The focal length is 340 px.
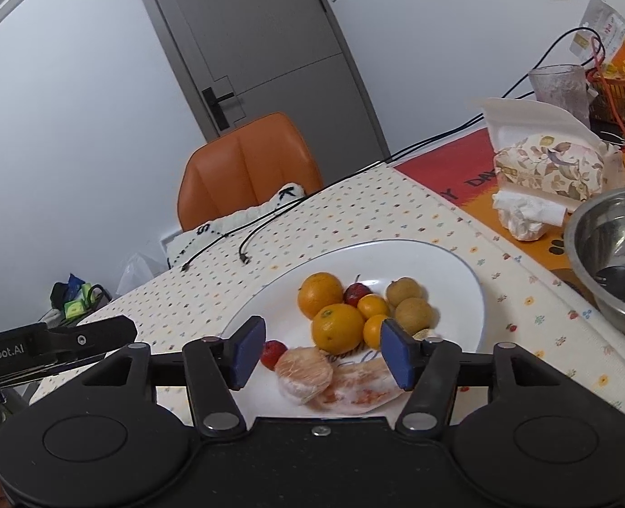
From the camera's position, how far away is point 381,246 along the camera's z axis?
0.967ft

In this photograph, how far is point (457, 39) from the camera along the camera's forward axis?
795 mm

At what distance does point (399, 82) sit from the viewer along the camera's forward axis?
4.235ft

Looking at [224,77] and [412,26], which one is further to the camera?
[224,77]

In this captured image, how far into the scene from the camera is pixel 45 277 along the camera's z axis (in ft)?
5.550

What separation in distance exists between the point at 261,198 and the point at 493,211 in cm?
76.7

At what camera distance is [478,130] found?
22.11 inches

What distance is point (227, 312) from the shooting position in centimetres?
37.9

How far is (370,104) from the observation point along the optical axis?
1.702 m

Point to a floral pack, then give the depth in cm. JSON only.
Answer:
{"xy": [551, 168], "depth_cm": 25.8}

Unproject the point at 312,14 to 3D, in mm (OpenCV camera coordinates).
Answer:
(-10, -1266, 1464)

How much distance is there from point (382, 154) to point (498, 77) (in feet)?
3.672

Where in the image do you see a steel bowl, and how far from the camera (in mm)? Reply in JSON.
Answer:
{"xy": [583, 234], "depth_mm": 183}

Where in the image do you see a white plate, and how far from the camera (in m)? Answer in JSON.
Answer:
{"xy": [456, 270], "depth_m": 0.226}

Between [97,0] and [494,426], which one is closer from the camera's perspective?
[494,426]

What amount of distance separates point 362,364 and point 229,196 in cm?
88.3

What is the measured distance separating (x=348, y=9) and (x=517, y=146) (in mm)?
1458

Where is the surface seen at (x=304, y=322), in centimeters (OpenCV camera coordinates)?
(-0.8, 6.1, 29.7)

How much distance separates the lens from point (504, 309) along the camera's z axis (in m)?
0.217
